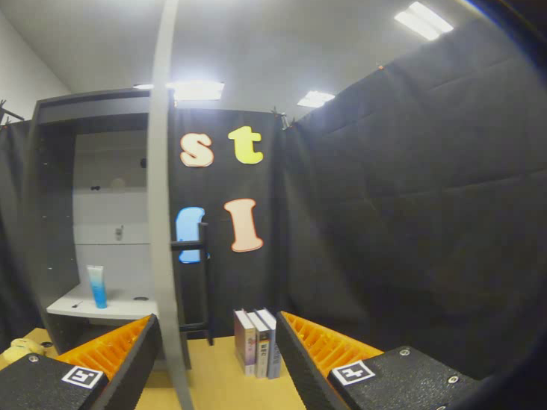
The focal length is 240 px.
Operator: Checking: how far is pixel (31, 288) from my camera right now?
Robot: ~0.633 m.
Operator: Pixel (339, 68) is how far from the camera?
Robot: ~2.533 m.
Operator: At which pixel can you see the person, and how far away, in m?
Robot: I'd need a view that shows the person, and this one doesn't.
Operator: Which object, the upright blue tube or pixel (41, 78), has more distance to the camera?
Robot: Pixel (41, 78).
